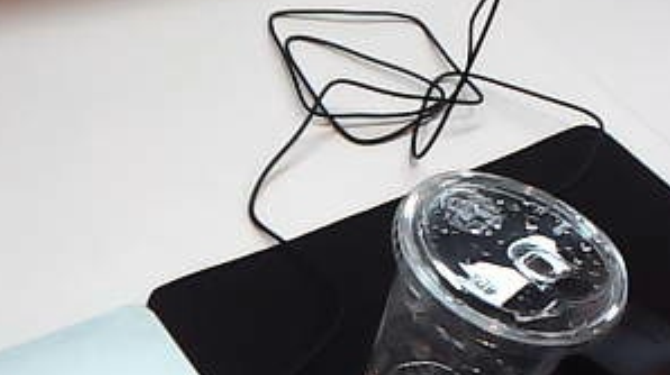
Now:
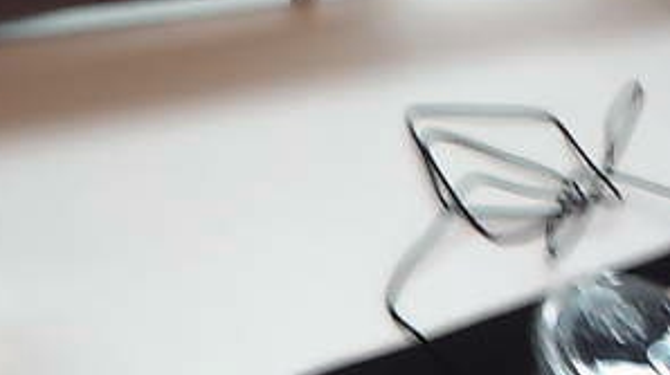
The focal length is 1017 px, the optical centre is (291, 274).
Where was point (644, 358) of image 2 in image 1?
[501, 252]
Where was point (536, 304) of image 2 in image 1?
[396, 203]
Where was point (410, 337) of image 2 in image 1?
[269, 241]
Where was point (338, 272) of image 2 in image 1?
[196, 179]
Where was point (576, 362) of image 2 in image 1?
[435, 259]
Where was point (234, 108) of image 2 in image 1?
[83, 10]
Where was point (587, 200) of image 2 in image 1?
[449, 100]
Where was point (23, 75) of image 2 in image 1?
out of view
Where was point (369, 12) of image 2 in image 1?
out of view
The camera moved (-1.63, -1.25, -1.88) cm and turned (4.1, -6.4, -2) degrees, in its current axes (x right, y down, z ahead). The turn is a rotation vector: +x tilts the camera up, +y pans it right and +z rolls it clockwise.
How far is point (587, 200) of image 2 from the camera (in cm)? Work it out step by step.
Same point in image 1: (449, 100)
Lens distortion: small
Corrected for the turn = (449, 100) rotated by (-4.1, 6.4, 2) degrees = (571, 179)
Shift in y = 179 − 200 = -21 px
Pixels from centre = 179 − 274 = -95 px
Depth = (focal length × move down − pixels from centre × move ahead) / shift = (1017 × (-1.25) − (-95) × (-1.88)) / (-21) = (-1271.25 − 178.6) / (-21) = -1449.85 / (-21) = 69.0 cm
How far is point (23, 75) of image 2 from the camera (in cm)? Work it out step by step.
Same point in image 1: out of view, so can't triangulate
Estimated depth ≈ 69.5 cm
